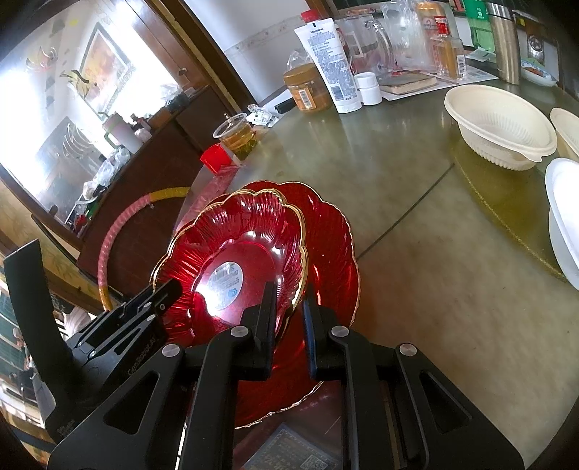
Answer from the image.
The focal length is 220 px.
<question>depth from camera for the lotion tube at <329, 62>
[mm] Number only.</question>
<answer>240</answer>
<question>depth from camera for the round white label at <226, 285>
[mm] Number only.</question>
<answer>175</answer>
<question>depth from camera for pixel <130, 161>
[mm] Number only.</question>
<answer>811</answer>
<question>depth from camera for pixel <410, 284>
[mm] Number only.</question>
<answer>163</answer>
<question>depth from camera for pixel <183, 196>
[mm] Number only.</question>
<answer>977</answer>
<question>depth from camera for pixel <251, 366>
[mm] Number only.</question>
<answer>64</answer>
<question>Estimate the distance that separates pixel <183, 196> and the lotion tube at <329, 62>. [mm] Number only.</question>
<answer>925</answer>
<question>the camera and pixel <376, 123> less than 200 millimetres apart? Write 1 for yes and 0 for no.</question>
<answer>0</answer>
